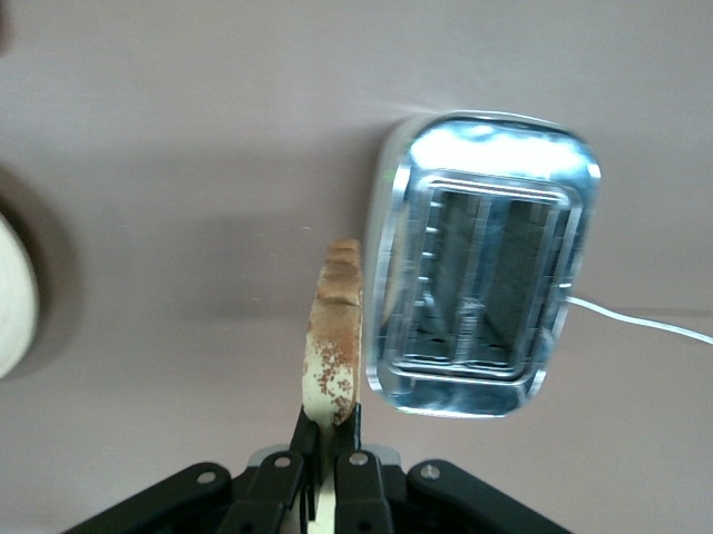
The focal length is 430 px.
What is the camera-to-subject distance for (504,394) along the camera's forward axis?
36.3 centimetres

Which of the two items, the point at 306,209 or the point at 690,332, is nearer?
the point at 306,209

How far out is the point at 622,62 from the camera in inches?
17.72

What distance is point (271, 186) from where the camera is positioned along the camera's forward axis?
0.483 m

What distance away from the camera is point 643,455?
24.09 inches

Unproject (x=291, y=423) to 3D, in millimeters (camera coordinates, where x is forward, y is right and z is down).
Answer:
(581, -92, 209)

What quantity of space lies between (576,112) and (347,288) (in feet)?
1.388

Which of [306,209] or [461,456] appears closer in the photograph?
[306,209]

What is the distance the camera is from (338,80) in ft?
1.476

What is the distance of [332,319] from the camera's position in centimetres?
15.0

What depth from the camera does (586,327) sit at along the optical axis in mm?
546

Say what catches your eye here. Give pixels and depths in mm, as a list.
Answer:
- toast [333,347]: 139 mm

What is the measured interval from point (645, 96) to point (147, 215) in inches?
22.29

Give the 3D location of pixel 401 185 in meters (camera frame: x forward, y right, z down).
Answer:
(0.309, 0.030, -0.060)

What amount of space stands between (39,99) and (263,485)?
519 mm

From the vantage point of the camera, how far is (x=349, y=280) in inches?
6.77

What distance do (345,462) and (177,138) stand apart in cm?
44.2

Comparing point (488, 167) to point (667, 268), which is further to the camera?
point (667, 268)
